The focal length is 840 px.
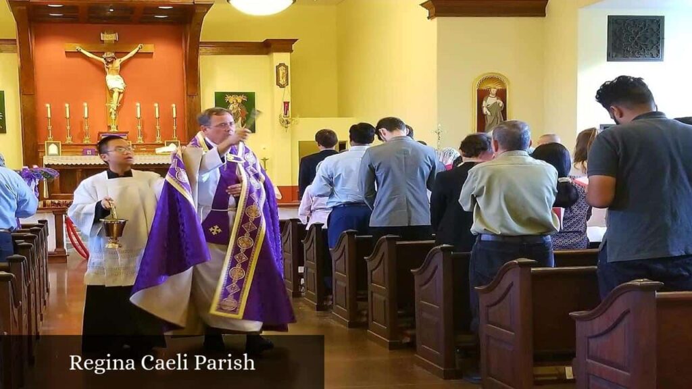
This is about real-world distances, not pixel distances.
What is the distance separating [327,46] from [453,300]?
46.2 ft

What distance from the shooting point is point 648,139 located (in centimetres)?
362

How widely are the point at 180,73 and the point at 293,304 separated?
940 centimetres

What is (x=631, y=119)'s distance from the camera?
3.75 m

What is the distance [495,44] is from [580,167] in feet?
24.3

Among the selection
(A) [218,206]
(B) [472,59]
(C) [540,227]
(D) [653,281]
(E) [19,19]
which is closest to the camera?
(D) [653,281]

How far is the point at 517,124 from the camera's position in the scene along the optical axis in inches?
182

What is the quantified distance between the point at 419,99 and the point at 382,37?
2.41 meters

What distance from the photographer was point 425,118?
42.7 ft

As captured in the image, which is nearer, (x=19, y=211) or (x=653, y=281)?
(x=653, y=281)

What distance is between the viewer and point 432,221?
554 centimetres

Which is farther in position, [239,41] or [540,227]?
[239,41]

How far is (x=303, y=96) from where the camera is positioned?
18.7 meters

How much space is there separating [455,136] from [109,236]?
26.7 feet

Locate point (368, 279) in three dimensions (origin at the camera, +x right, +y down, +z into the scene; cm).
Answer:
(17, 66, 643)

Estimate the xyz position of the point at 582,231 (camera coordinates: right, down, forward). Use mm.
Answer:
(1529, 243, 5406)

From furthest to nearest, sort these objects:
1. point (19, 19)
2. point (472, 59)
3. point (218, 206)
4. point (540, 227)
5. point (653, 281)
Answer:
1. point (19, 19)
2. point (472, 59)
3. point (218, 206)
4. point (540, 227)
5. point (653, 281)

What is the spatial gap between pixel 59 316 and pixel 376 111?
916 centimetres

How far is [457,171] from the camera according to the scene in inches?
210

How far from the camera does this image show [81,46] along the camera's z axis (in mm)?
15836

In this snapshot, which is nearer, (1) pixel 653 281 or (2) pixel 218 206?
(1) pixel 653 281

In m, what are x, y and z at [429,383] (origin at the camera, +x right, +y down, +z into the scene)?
(0.51, 1.14, 5.05)

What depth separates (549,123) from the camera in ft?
40.4
